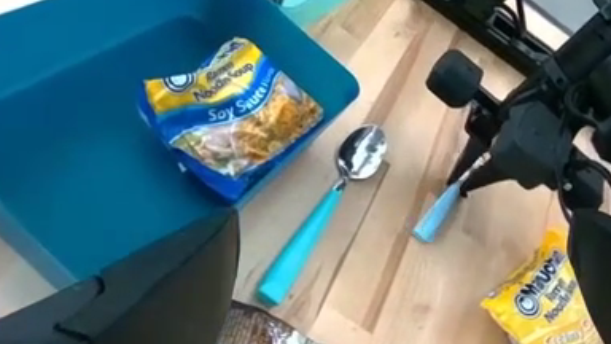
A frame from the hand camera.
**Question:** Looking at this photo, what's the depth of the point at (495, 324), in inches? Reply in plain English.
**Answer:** The range from the camera to the point at (495, 324) is 16.9 in.

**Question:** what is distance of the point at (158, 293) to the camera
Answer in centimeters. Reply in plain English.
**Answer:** The depth of the point at (158, 293) is 7.6 cm.

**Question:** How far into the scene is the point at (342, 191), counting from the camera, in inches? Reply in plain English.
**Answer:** The distance from the camera to the point at (342, 191) is 17.4 in.

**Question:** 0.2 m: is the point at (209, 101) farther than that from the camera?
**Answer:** yes

